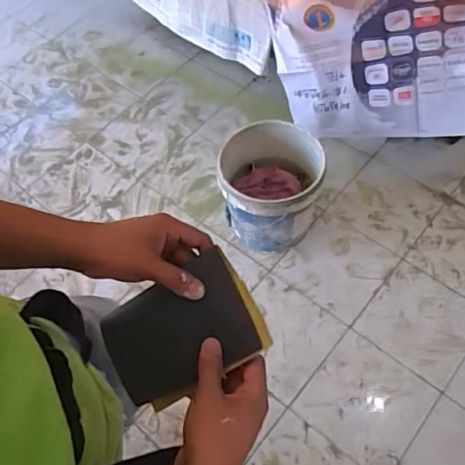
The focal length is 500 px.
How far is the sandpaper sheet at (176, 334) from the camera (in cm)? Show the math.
Endpoints: (116, 372), (249, 293)
True size ≈ 15.2 cm
Apparent size = √((249 - 116)² + (372 - 293)²) = 155 px
Depth = focal length · true size / apparent size = 500 · 15.2 / 155 = 49.0 cm
